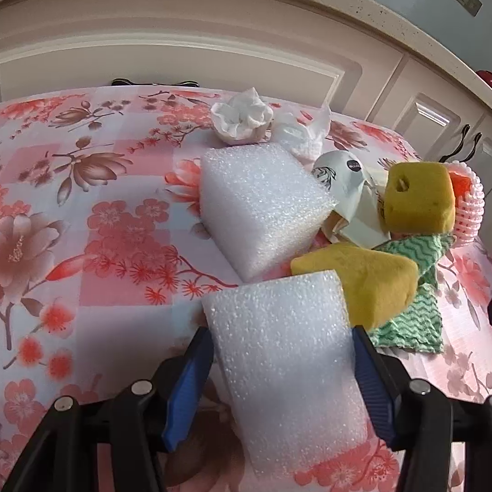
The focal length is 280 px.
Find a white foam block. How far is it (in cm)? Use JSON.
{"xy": [263, 207], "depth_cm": 14.6}
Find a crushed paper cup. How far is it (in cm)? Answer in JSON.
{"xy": [242, 120], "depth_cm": 23.3}
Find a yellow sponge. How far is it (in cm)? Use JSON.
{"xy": [419, 193], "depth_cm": 18.6}
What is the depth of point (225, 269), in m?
0.177
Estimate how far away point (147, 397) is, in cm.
7.0
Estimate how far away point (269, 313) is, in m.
0.103
